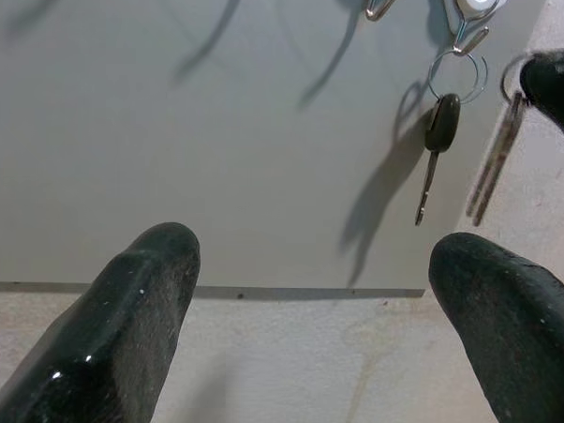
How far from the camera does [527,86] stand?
6.13 inches

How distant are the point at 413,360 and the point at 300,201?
195 mm

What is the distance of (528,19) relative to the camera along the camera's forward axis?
227mm

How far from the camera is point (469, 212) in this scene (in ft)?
0.90

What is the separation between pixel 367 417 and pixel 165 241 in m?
0.32

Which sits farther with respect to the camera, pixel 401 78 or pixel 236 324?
pixel 236 324

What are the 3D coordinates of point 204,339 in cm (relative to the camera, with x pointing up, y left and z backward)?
(-8.1, 4.9, -24.0)

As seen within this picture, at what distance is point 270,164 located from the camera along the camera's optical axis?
20.7cm

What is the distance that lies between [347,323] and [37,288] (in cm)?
19.5

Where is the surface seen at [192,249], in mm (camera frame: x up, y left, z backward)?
(-10, 22, -95)

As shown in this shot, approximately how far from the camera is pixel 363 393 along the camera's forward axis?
0.32 metres

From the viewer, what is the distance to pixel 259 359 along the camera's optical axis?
0.26 metres

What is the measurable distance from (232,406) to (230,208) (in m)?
0.15

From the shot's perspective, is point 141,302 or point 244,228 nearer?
point 141,302

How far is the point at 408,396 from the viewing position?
339 mm

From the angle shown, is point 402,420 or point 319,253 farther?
point 402,420

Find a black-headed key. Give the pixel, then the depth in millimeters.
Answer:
[440,128], 212 millimeters

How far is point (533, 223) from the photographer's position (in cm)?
31.0
